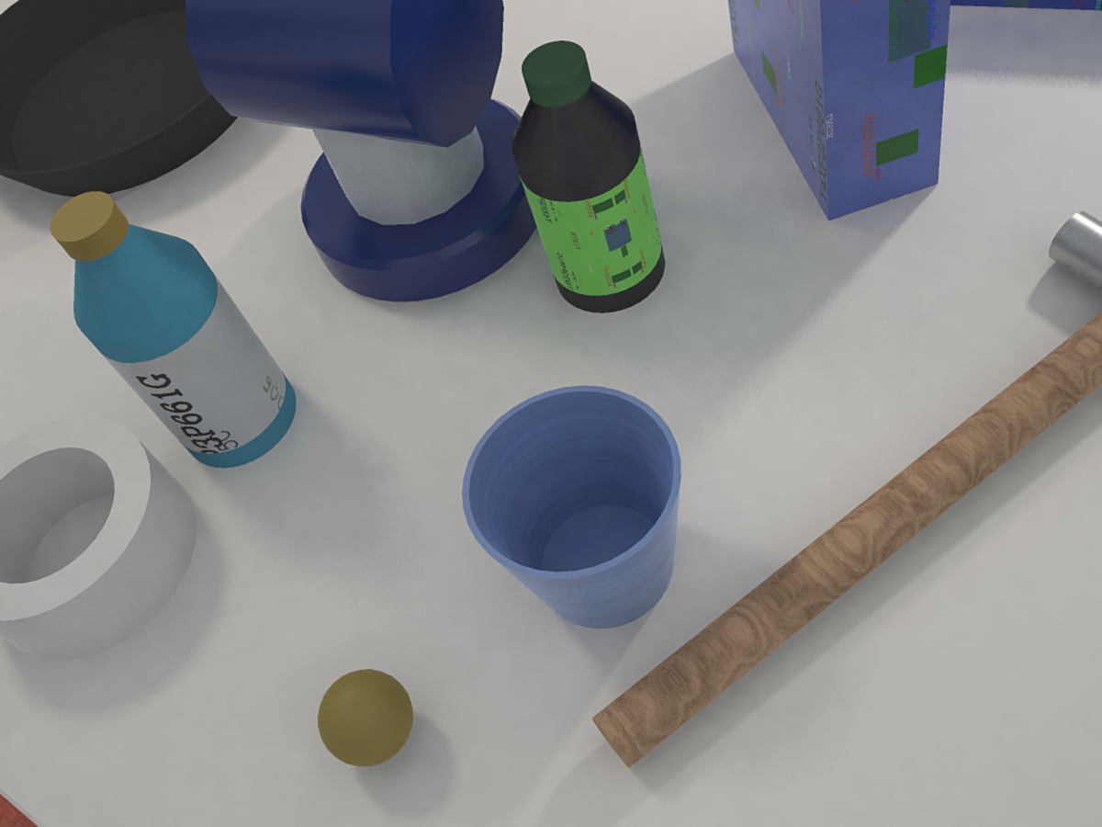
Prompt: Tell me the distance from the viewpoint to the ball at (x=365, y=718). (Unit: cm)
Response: That's 47.6 centimeters.

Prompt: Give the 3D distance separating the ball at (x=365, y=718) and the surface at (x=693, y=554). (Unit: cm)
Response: Just about 16.3 centimeters.

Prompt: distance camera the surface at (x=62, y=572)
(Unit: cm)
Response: I'd say 54.1 centimeters.

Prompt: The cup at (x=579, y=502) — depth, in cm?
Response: It's about 54.4 centimeters away.

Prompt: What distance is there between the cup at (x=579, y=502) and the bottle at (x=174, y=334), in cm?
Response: approx 20.4 centimeters

